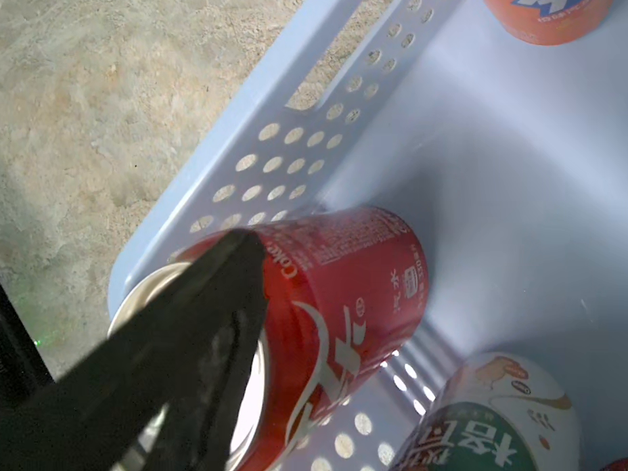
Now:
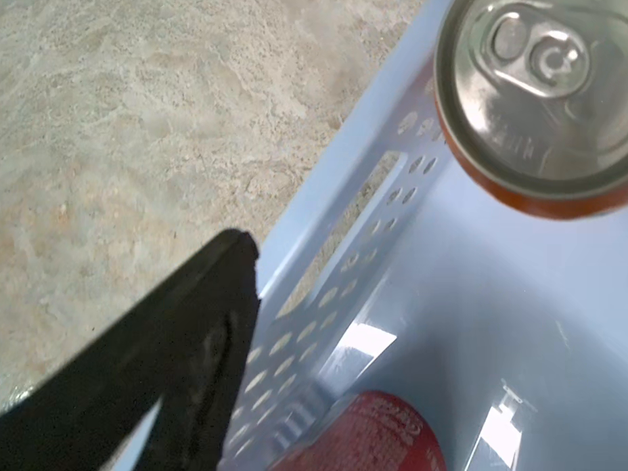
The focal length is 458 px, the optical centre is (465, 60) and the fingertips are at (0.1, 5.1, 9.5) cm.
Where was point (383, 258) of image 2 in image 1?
[383, 100]
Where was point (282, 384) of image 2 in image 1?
[293, 190]
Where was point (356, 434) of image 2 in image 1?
[351, 222]
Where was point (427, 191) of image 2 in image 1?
[423, 46]
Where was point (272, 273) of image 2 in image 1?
[275, 73]
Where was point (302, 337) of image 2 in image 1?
[311, 144]
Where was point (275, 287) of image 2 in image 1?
[279, 83]
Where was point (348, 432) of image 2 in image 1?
[346, 222]
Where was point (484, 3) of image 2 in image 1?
out of view
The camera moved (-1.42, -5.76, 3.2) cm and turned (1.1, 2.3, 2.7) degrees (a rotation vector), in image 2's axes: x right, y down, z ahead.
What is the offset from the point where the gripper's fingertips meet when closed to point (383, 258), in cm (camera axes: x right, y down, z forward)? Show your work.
Match in image 1: (383, 100)
Lens distortion: small
Corrected for the turn = (383, 100) rotated by (-1.1, -2.3, -2.7) degrees = (366, 114)
Shift in y = 114 - 258 = -144 px
Pixels from centre = 114 - 60 = 54 px
Depth = (focal length × move down - pixels from centre × move ahead) / shift = (458 × (-5.76) - 54 × 3.2) / (-144) = (-2638.08 - 172.8) / (-144) = -2810.88 / (-144) = 19.5 cm
Right of the camera ≈ -3.5 cm
Down from the camera ≈ 7.9 cm
From the fingertips = (right, down, depth) - fingertips = (-3.5, 7.9, 19.5) - (0.1, 5.1, 9.5) = (-3.6, 2.8, 10.0) cm
Would closing now pinch that exact spot? no
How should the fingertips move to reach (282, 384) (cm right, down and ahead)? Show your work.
Match in image 1: (293, 190)
Lens distortion: small
Corrected for the turn = (293, 190) rotated by (-1.1, -2.3, -2.7) degrees = (277, 210)
Shift in y = 210 - 384 = -174 px
Pixels from centre = 210 - 60 = 150 px
Depth = (focal length × move down - pixels from centre × move ahead) / shift = (458 × (-5.76) - 150 × 3.2) / (-174) = (-2638.08 - 480) / (-174) = -3118.08 / (-174) = 17.9 cm
Right of the camera ≈ -7.2 cm
Down from the camera ≈ 11.9 cm
From the fingertips = (right, down, depth) - fingertips = (-7.2, 11.9, 17.9) - (0.1, 5.1, 9.5) = (-7.3, 6.8, 8.4) cm
Would closing now pinch that exact spot? no
